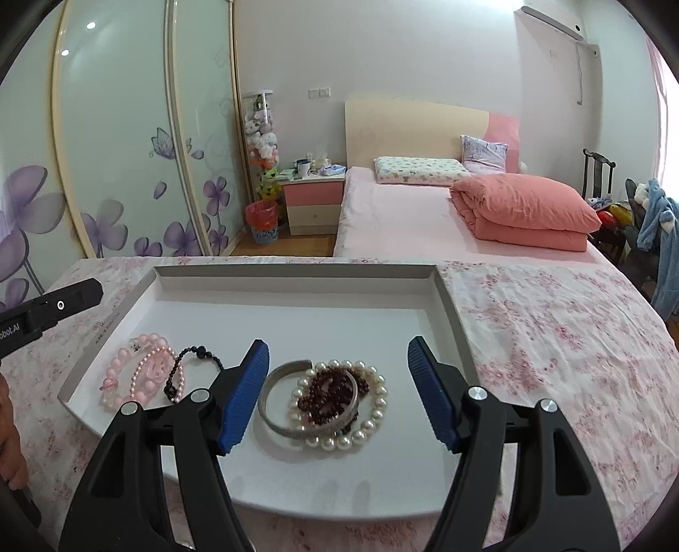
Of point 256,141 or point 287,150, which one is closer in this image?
point 256,141

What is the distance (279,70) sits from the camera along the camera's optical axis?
1.59 meters

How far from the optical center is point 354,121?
1761 millimetres

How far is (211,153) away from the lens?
1.52 m

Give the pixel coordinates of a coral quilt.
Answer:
(522,217)

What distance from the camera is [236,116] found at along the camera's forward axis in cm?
174.8

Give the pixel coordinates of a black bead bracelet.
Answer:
(187, 370)

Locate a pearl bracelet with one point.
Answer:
(368, 424)

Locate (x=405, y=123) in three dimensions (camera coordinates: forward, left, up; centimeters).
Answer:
(172.4, -51.3, 117.0)

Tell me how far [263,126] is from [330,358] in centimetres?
199.6

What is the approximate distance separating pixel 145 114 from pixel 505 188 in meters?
1.74

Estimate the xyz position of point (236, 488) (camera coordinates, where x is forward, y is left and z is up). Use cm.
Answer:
(11.1, 6.2, -12.9)

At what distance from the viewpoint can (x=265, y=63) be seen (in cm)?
155.2

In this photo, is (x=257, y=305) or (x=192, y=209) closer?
(x=257, y=305)

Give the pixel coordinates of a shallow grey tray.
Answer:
(297,272)

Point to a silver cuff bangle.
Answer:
[280,404]

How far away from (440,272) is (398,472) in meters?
0.17

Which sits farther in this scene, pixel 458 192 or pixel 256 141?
pixel 256 141

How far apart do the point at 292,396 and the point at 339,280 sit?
0.404ft

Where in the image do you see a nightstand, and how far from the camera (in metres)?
(314,200), 1.861 metres

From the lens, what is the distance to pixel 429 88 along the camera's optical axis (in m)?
1.59

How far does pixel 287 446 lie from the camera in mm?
138

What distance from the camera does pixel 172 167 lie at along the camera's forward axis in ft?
3.85
